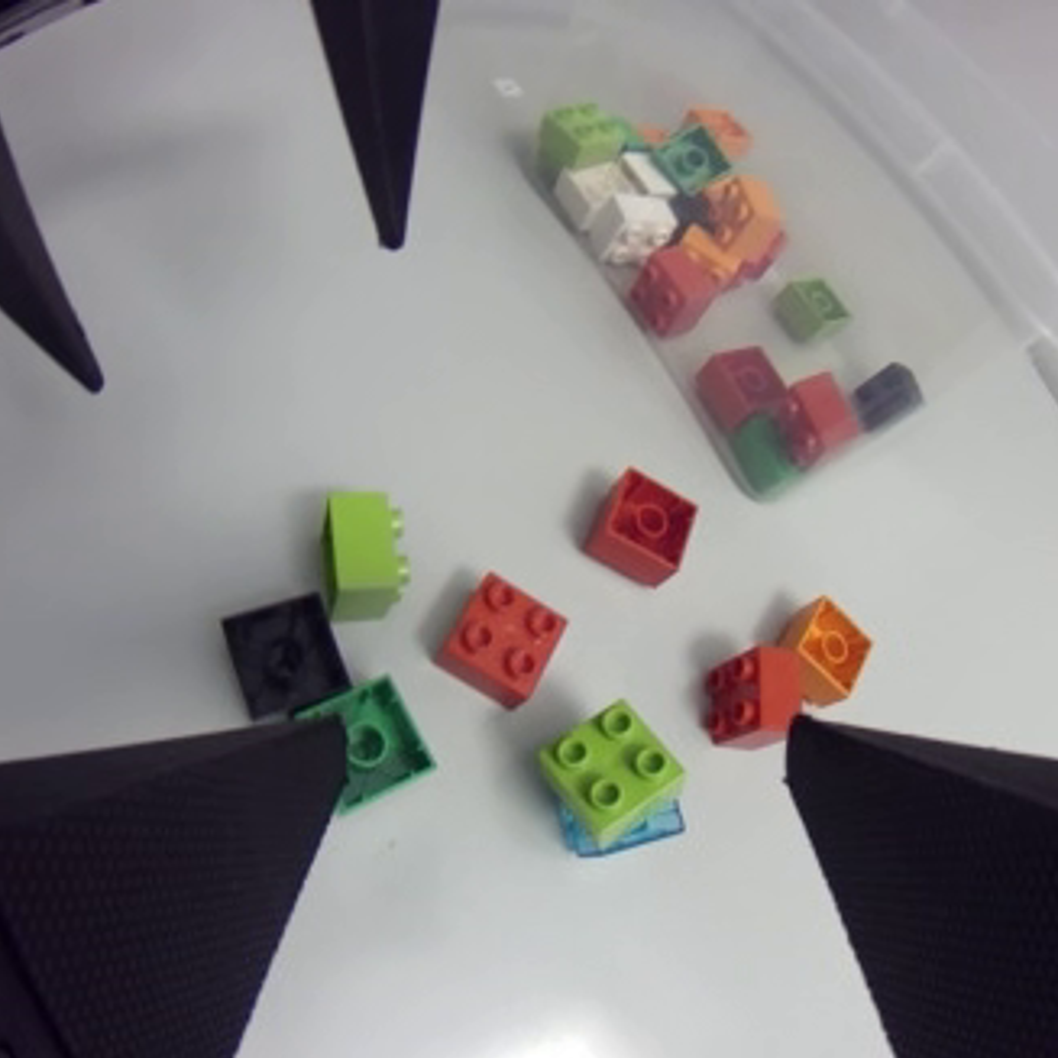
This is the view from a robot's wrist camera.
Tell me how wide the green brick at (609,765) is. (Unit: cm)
3.2 cm.
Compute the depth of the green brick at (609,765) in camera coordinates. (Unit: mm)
207 mm.
